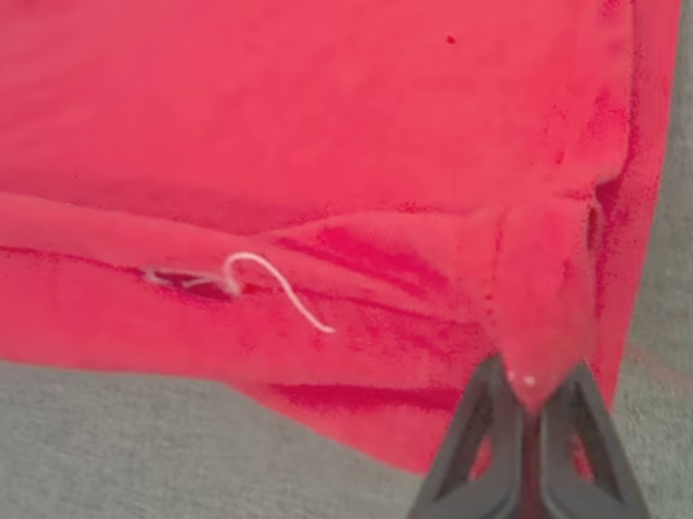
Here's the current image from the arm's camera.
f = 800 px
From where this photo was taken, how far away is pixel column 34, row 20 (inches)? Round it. Close to 11 inches.
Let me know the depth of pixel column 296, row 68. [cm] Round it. Pixel column 296, row 68 sits about 21 centimetres away.
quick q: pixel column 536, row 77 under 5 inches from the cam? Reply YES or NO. NO
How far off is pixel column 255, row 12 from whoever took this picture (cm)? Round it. It's about 22 centimetres away.
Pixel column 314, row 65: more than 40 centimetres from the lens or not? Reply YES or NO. NO
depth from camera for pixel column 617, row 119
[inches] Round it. Somewhere near 6 inches.
